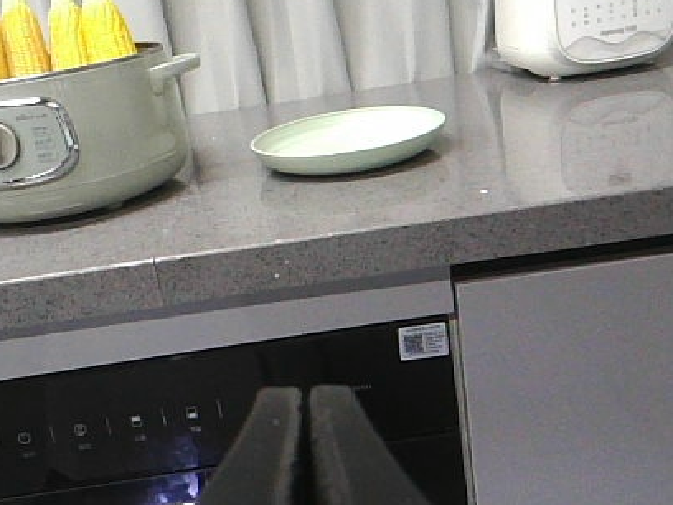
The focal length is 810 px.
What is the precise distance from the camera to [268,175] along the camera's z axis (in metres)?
0.816

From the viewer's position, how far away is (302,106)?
46.02 inches

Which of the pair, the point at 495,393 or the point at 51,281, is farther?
the point at 495,393

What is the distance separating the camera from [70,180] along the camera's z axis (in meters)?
0.716

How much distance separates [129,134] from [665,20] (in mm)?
676

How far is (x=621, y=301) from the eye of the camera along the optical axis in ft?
2.189

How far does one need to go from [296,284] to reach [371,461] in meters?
0.543

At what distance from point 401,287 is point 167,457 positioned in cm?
25.2

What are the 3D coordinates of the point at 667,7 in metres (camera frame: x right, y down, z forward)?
(0.401, -0.298, 1.014)

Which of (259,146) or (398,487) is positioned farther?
(259,146)

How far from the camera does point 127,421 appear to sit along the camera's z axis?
0.689m

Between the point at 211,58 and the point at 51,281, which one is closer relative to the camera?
the point at 51,281

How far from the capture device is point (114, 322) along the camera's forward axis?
0.650 m

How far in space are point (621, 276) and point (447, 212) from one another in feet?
0.487

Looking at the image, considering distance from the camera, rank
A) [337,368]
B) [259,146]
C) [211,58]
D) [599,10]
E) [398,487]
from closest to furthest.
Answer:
[398,487] → [337,368] → [259,146] → [599,10] → [211,58]

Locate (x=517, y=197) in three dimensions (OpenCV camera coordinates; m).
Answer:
(0.142, -0.044, 0.651)

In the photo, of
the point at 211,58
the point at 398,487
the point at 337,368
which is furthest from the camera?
the point at 211,58

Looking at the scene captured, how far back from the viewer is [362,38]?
1221 mm

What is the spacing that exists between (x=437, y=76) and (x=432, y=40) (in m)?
0.054

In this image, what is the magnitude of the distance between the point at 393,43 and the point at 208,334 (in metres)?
0.701

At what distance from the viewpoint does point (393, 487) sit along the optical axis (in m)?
0.089

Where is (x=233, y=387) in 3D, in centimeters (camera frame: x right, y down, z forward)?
(-8.6, 11.3, 68.4)

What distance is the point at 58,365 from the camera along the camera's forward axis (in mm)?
664
